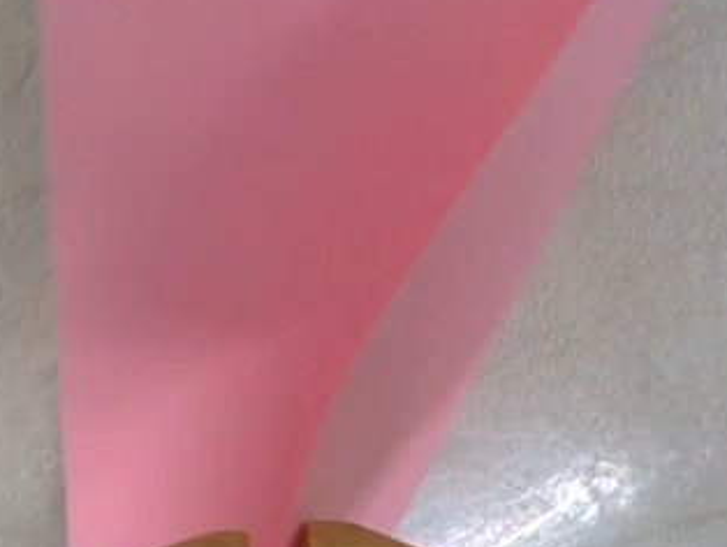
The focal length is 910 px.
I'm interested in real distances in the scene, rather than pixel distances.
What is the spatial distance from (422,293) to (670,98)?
4.4cm

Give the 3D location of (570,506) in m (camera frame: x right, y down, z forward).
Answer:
(0.031, 0.036, 0.145)

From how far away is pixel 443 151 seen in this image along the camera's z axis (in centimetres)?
13.0

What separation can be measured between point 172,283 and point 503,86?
5.4cm

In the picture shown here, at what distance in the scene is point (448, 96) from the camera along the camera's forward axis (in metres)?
0.128

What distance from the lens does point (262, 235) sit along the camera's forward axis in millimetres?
130

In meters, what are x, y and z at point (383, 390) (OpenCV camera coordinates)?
(0.003, 0.017, 0.137)

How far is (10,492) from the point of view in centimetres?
13.6

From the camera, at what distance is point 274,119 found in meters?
0.126

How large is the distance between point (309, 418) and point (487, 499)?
3.1cm

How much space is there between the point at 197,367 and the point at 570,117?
0.064m

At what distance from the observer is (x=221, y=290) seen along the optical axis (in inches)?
5.17

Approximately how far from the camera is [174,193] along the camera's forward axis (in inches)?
5.02

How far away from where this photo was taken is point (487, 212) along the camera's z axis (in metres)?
0.132

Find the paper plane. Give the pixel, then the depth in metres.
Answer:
(258, 200), 0.129 metres
